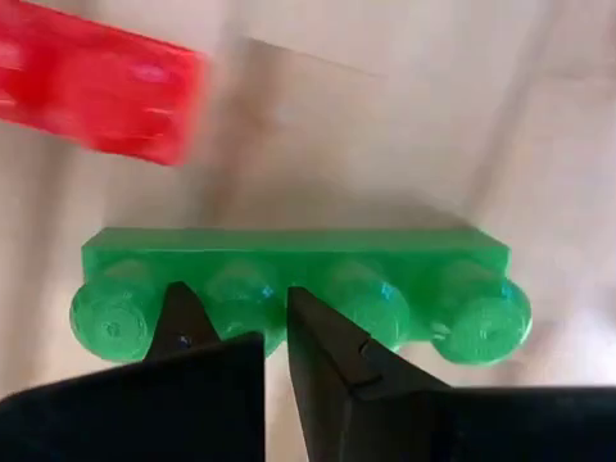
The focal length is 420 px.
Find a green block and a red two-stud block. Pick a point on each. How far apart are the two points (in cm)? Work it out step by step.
Green block: at (417, 282), depth ≈ 11.4 cm
Red two-stud block: at (23, 64), depth ≈ 9.4 cm
Gap in the image plane ≈ 11.1 cm
Depth gap = 11.4 - 9.4 = 2.0 cm
Total distance = √(gap in the image plane² + depth gap²) = √(11.1² + 2.0²) = 11.3 cm
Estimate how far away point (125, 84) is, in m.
0.096
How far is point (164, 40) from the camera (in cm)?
11.3
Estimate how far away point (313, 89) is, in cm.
11.7
